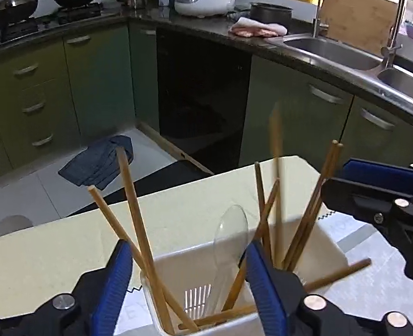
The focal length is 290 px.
Prompt: Which of the sink seen at column 331, row 49 and the pale yellow cloth seen at column 51, row 267 is at the greater distance from the camera?
Response: The sink.

Prompt: What's the depth of the spot at pixel column 231, row 334 in this frame in feet?
Response: 0.6ft.

Prompt: Depth estimate for the spot at pixel column 153, row 185, please. Give it in feet.
Response: 5.1ft.

Prompt: how much deeper in the frame is the spot at pixel column 124, row 68 than the spot at pixel column 193, row 91
Give it in feet.
Response: 1.0ft.

